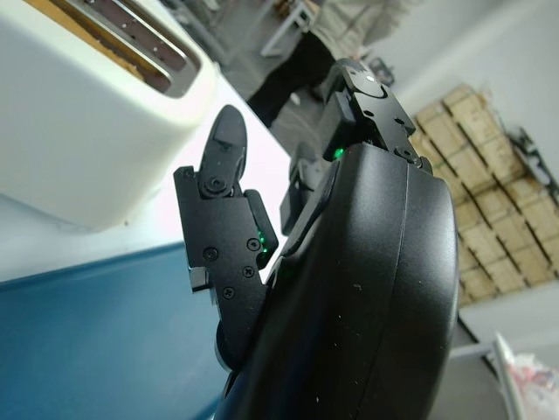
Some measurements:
Q1. Seen from the camera, which is farther off, pixel (541, 135) or pixel (256, 248)?
A1. pixel (541, 135)

Q2. What's the distance from my viewpoint to pixel (111, 13)? No need to be exact.
A2. approximately 7 in

Q3. which is nearer, pixel (517, 66) or pixel (161, 38)
A3. pixel (161, 38)

